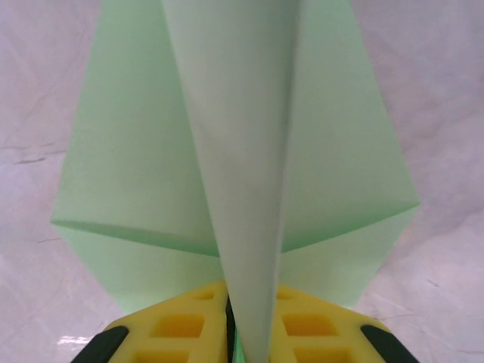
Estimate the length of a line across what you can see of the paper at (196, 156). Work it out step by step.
True size ~ 10.6 cm
Edges: (74, 128), (413, 208)
Apparent size = sqrt((413 - 74)**2 + (208 - 128)**2) = 348 px
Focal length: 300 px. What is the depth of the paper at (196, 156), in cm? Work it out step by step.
Depth = focal length * true size / apparent size = 300 * 10.6 / 348 = 9.1 cm
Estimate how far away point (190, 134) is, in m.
0.087
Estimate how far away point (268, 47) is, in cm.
7.9
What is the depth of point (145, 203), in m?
0.094
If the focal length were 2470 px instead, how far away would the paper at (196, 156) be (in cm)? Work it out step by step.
Depth = focal length * true size / apparent size = 2470 * 10.6 / 348 = 75.2 cm
